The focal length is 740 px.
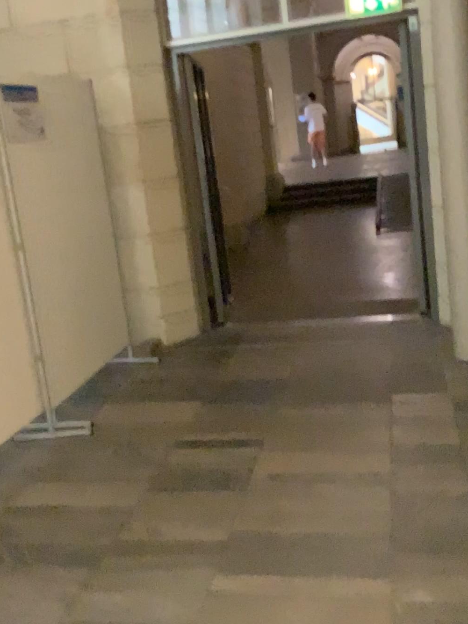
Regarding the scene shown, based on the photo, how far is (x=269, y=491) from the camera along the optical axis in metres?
3.13

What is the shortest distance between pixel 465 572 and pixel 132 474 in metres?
1.56

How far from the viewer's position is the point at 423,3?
4026 millimetres

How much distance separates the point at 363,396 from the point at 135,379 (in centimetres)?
148

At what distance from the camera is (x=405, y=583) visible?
95.9 inches

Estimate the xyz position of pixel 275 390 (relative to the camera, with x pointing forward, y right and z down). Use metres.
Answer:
(4.28, 0.24, 0.45)

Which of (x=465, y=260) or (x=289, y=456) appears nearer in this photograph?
(x=289, y=456)

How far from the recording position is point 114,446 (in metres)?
3.76

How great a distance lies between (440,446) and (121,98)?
3066mm

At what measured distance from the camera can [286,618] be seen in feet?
7.67

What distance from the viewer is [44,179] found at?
4060mm

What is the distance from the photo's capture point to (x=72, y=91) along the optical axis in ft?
14.8

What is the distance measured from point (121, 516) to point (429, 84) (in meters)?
2.86

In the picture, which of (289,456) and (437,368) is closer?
(289,456)

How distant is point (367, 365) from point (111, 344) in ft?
5.51

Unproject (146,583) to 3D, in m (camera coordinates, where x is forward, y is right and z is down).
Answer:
(2.60, -0.30, 0.93)

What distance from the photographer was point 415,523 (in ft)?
9.06

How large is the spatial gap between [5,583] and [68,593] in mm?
263

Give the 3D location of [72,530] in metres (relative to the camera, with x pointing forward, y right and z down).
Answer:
(2.99, -0.64, 0.86)

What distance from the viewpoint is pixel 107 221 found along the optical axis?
4.91 metres
